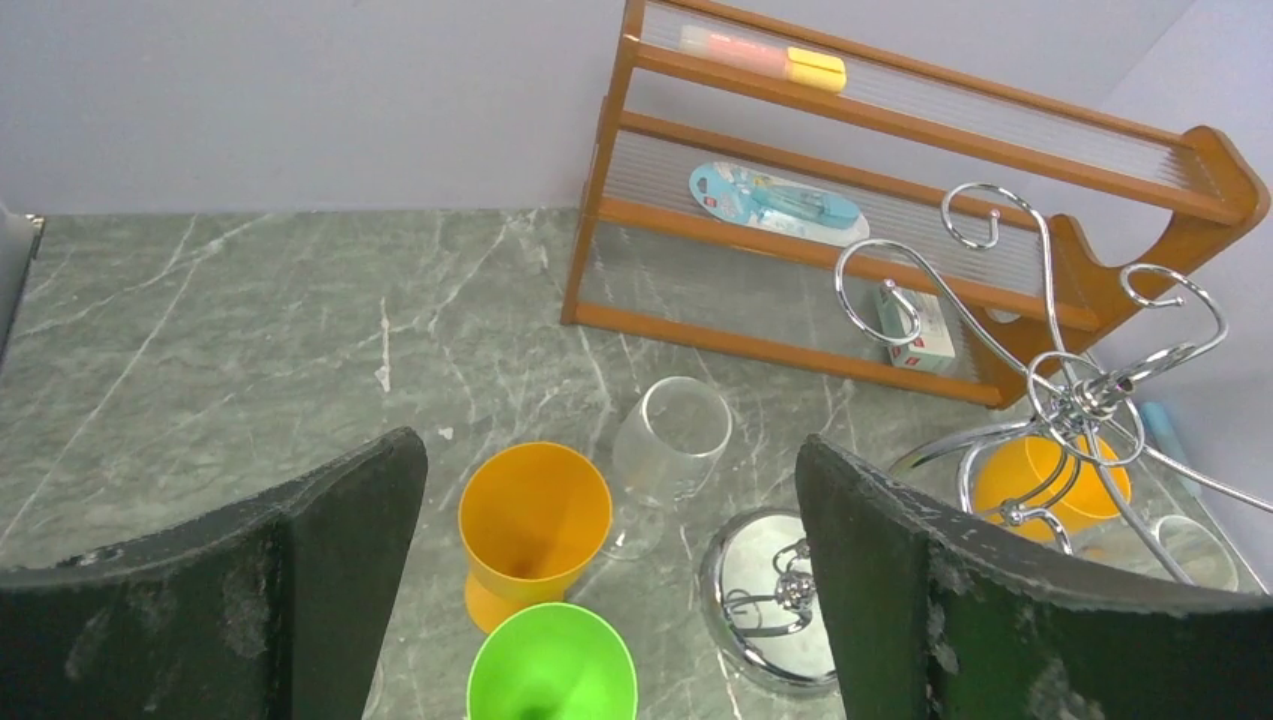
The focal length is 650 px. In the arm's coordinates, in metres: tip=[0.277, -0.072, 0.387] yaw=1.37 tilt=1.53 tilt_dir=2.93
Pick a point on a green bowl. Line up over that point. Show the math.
Green bowl: at (554, 674)
Where the gripper would land: (513, 670)
Error right in the picture ≈ 0.024 m
Error up in the picture ≈ 0.002 m
Picture right, in the arm's axes = (cos(yaw), sin(yaw)) = (cos(1.37), sin(1.37)) = (0.199, 0.980)
Picture up, in the arm's axes = (-sin(yaw), cos(yaw)) = (-0.980, 0.199)
Move = error right × picture right + error up × picture up = 0.024 × (0.199, 0.980) + 0.002 × (-0.980, 0.199) = (0.003, 0.024) m
Target = tip + move = (0.277, -0.072) + (0.003, 0.024) = (0.280, -0.048) m
Distance to move = √(0.003² + 0.024²) = 0.024 m
Lined up before the move (within 0.02 m)? 0.024 ≥ 0.02, so no
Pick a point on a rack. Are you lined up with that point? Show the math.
Rack: at (908, 98)
Where the gripper would land: (513, 670)
Error right in the picture ≈ 0.229 m
Error up in the picture ≈ 0.363 m
Picture right, in the arm's axes = (cos(yaw), sin(yaw)) = (cos(1.37), sin(1.37)) = (0.199, 0.980)
Picture up, in the arm's axes = (-sin(yaw), cos(yaw)) = (-0.980, 0.199)
Move = error right × picture right + error up × picture up = 0.229 × (0.199, 0.980) + 0.363 × (-0.980, 0.199) = (-0.310, 0.297) m
Target = tip + move = (0.277, -0.072) + (-0.310, 0.297) = (-0.033, 0.225) m
Distance to move = √((-0.310)² + 0.297²) = 0.429 m
Lined up (within 0.02 m)? 0.429 ≥ 0.02, so no
